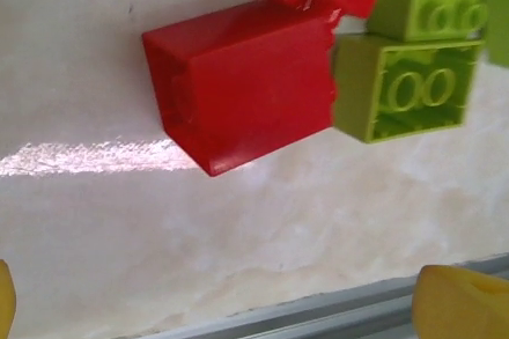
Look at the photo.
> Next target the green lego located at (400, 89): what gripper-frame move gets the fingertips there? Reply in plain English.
62 millimeters to the right, 14 millimeters up and 72 millimeters forward to reach the green lego located at (400, 89).
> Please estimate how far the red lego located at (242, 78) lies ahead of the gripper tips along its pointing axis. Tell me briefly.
Roughly 31 millimeters.
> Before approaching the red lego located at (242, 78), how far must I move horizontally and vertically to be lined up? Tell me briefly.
Just 7 millimeters to the right and 34 millimeters up.
